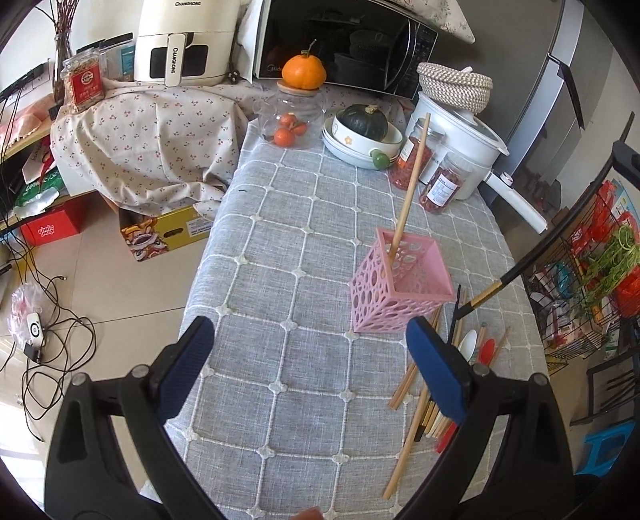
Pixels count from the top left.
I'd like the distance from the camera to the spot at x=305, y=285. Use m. Roughly 0.291 m.
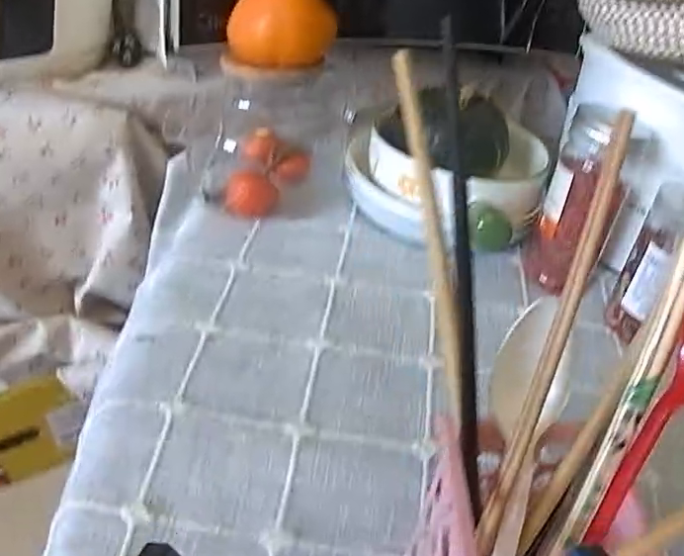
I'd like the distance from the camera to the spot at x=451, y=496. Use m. Roughly 0.196 m.
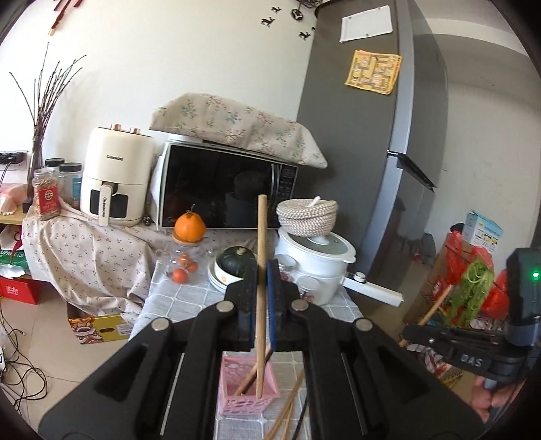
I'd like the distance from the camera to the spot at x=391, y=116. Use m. Roughly 0.572 m.
